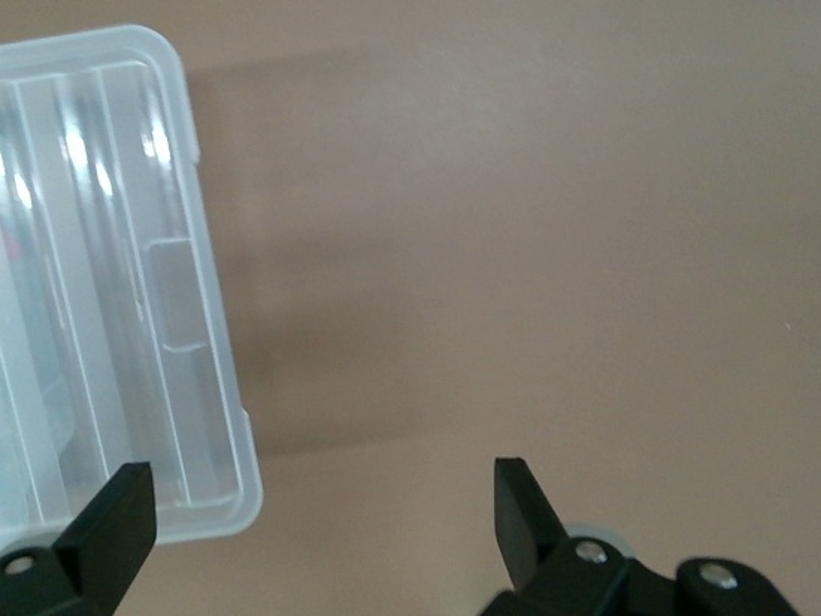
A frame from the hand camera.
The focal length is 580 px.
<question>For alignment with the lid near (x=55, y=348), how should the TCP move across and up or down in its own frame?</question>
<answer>24.7 centimeters left and 5.2 centimeters down</answer>
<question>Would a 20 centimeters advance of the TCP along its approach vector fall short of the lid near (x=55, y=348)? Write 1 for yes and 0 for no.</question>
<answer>1</answer>
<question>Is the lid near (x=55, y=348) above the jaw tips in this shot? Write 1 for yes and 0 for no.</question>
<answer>1</answer>
